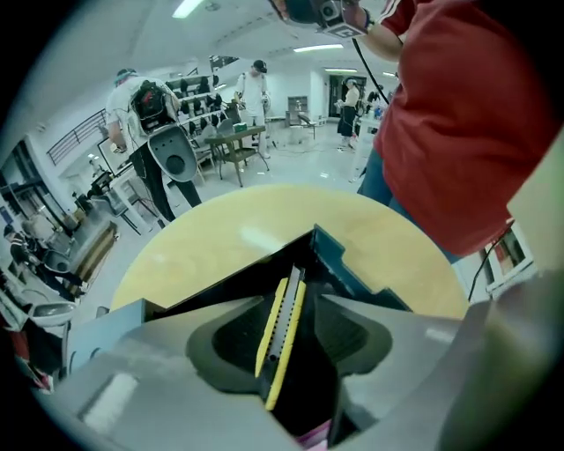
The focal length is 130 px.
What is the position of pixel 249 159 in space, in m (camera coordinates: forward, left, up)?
(2.285, 0.674, 1.313)

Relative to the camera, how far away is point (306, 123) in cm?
274.4

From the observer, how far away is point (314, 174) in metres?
1.749

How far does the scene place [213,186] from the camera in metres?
1.779

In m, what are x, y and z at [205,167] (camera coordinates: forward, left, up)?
(2.335, 1.634, 1.265)

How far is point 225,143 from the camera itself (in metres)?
1.199

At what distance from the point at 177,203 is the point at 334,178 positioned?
2232mm

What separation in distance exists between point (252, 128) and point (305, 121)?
194.1 centimetres

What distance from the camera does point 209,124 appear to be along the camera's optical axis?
1953 millimetres

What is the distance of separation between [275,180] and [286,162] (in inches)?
23.57

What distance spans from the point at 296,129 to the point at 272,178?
1.785 m

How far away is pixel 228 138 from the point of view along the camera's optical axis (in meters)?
1.185

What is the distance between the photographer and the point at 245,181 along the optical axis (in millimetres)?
1760

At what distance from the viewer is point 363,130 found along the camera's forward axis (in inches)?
40.68

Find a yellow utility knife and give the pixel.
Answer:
[285,321]
